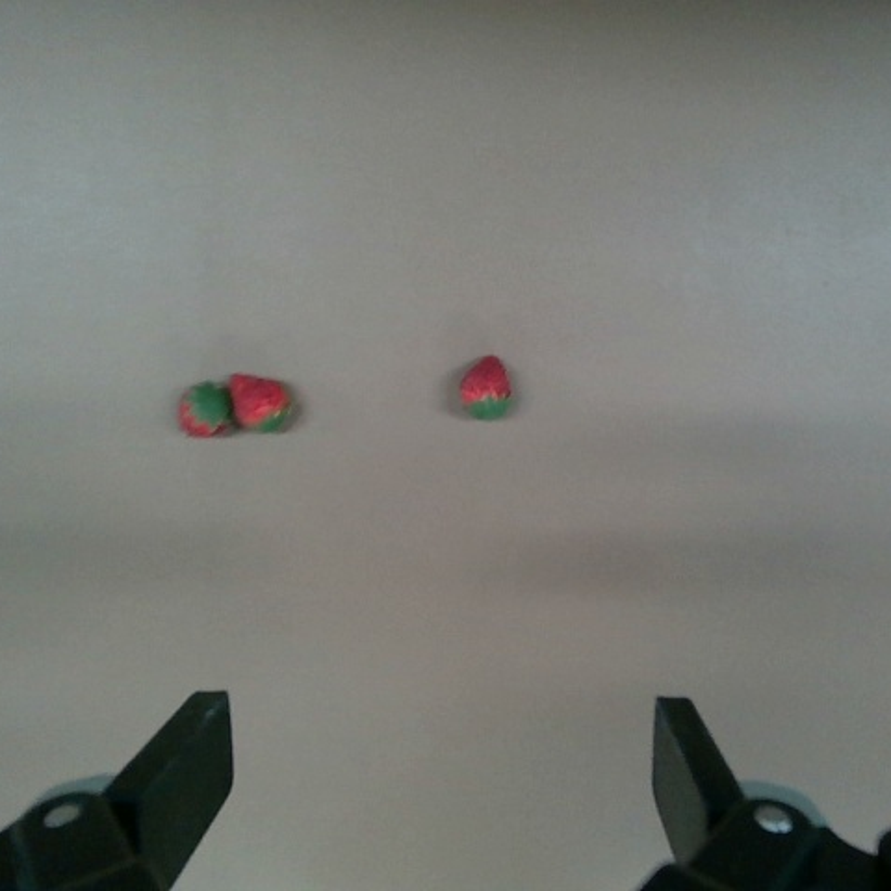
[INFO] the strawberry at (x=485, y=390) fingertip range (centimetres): 28.2
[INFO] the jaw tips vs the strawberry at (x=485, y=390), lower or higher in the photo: lower
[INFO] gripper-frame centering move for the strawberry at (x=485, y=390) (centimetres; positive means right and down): (0.7, -6.3)
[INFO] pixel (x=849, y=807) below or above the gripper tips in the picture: below
